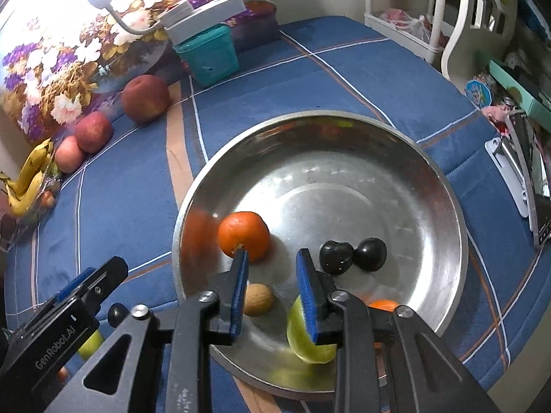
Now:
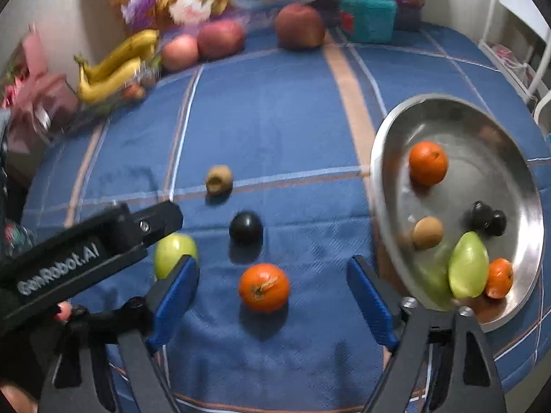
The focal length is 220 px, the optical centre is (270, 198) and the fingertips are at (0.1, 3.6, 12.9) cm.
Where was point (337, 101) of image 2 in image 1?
[167, 177]
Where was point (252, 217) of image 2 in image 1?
[119, 308]
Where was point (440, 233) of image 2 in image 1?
[262, 301]
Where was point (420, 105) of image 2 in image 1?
[230, 154]
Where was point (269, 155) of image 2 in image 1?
[124, 250]
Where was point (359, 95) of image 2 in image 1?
[186, 161]
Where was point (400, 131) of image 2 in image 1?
[212, 196]
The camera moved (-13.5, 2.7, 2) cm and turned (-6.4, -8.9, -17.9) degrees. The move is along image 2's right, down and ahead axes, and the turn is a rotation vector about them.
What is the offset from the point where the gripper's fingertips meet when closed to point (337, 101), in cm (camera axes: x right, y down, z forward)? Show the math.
In image 1: (167, 177)
Lens distortion: too large to triangulate
Depth by eye ≈ 21.4 cm
Right of the camera ≈ 7.3 cm
Down from the camera ≈ -10.5 cm
From the fingertips = (right, down, depth) − fingertips = (7.3, -10.5, 21.4) − (0.1, 3.6, 12.9) = (7.2, -14.1, 8.5) cm
Between the fingers? no
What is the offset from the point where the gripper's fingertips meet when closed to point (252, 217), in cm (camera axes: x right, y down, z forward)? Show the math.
In image 1: (119, 308)
Lens distortion: too large to triangulate
Depth by eye ≈ 17.1 cm
Right of the camera = (x − centre x) × depth / focal length = (252 − 270) × 17.1 / 220 = -1.4 cm
Down from the camera = (y − centre y) × depth / focal length = (217 − 198) × 17.1 / 220 = 1.5 cm
From the fingertips = (right, down, depth) − fingertips = (-1.4, 1.5, 17.1) − (0.1, 3.6, 12.9) = (-1.5, -2.1, 4.2) cm
Between the fingers? no
